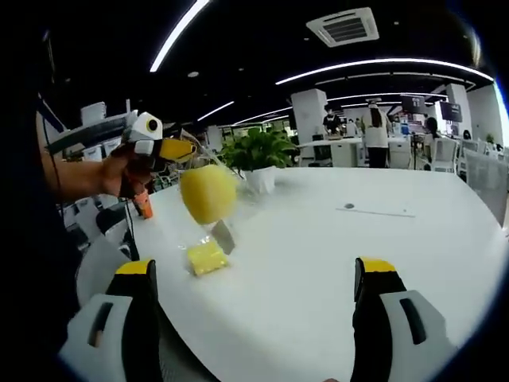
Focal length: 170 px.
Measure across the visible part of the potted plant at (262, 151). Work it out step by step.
Real size ≈ 26.9 cm
Edges: (244, 172), (280, 132)
Apparent size = √((280 − 244)² + (172 − 132)²) = 54 px
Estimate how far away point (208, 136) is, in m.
5.648
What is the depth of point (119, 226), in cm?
99.2
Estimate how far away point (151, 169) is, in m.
0.235
